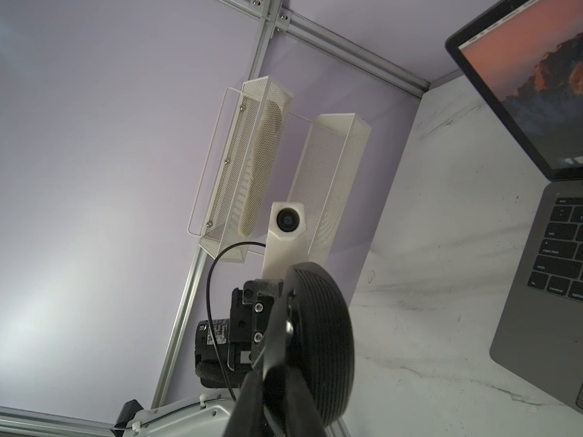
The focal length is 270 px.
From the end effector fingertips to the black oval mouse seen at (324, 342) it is 2.3 centimetres.
